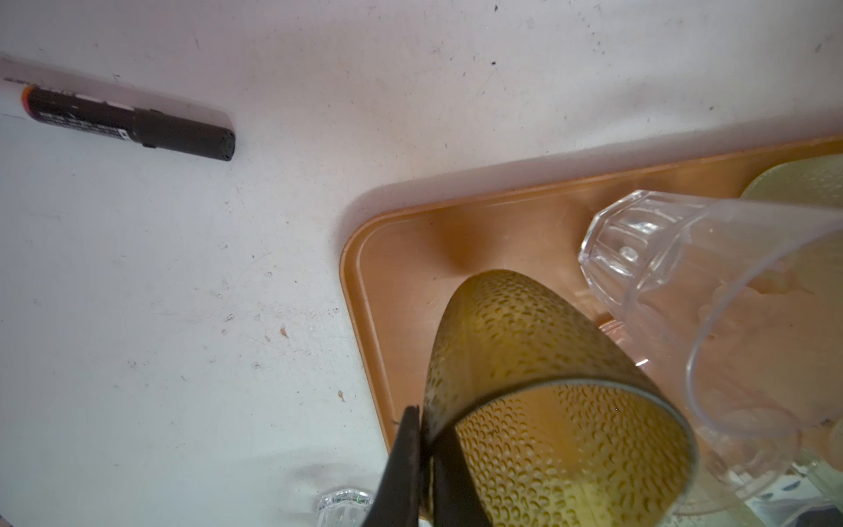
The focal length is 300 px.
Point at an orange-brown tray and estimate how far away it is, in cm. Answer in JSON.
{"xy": [414, 251], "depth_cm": 17.5}
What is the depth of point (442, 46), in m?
0.14
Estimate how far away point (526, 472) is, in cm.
10.5
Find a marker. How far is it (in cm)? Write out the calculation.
Position in the image: (153, 128)
Edges: (112, 136), (119, 104)
Size in the image = √((119 − 112)² + (136 − 104)²) = 33 px
Real size ≈ 1.4 cm
Distance = focal length × real size ÷ size in the image = 300 × 1.4 ÷ 33 = 12.7 cm
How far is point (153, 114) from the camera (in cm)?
13.7
